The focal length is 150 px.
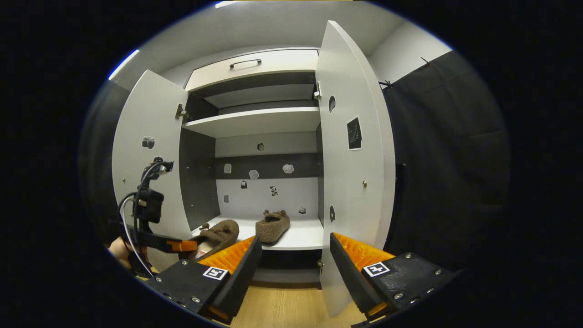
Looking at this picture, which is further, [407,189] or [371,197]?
[407,189]

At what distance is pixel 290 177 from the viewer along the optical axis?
668mm

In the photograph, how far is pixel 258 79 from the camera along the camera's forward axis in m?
0.44

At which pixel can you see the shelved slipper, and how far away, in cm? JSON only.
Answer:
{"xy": [273, 226], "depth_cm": 40.9}

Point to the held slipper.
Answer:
(220,232)

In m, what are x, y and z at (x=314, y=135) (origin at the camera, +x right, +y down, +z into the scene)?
(0.103, -0.173, 0.665)

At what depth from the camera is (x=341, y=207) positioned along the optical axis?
0.23 meters

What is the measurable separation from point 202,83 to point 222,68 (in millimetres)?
109

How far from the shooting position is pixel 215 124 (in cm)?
45.4

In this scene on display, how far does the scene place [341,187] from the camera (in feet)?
0.76

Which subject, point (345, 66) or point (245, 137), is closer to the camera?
point (345, 66)

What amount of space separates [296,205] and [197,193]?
451 mm

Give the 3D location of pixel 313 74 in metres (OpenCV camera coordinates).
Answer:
(0.075, -0.378, 0.415)

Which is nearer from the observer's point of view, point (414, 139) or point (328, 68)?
point (328, 68)

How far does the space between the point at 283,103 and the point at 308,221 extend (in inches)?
25.55

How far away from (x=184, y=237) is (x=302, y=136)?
0.70m

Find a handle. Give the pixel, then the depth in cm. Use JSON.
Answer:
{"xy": [245, 61], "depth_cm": 39.4}

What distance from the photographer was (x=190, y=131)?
46.2cm

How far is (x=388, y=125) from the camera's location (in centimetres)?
11.0

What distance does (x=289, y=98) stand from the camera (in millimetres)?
636
